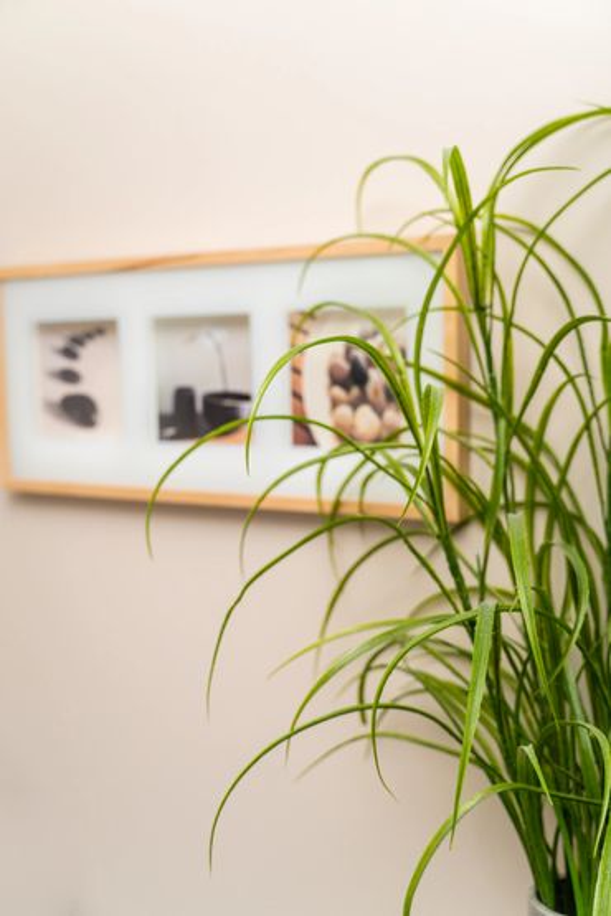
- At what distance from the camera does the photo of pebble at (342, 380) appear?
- 1.78 meters
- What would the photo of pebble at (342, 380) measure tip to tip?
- 0.13 meters
